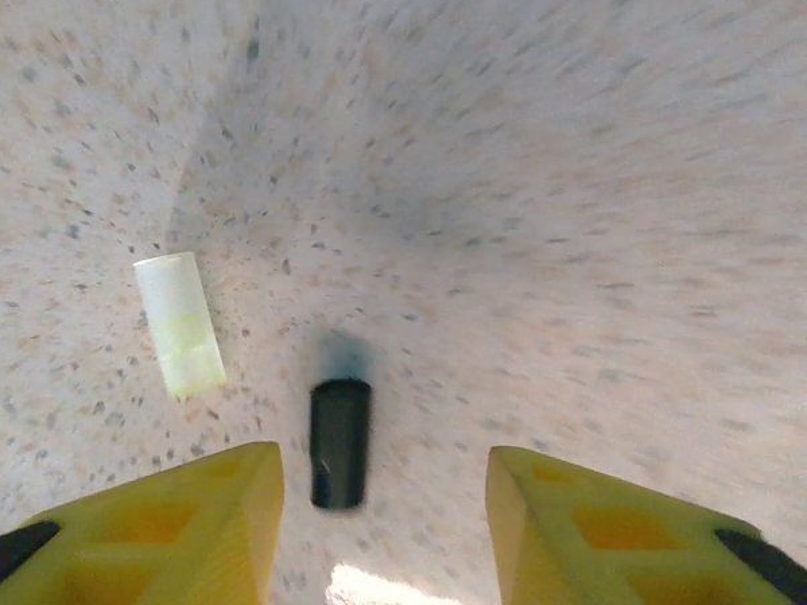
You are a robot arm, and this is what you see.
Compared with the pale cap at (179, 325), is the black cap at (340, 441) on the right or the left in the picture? right
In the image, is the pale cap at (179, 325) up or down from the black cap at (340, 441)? up
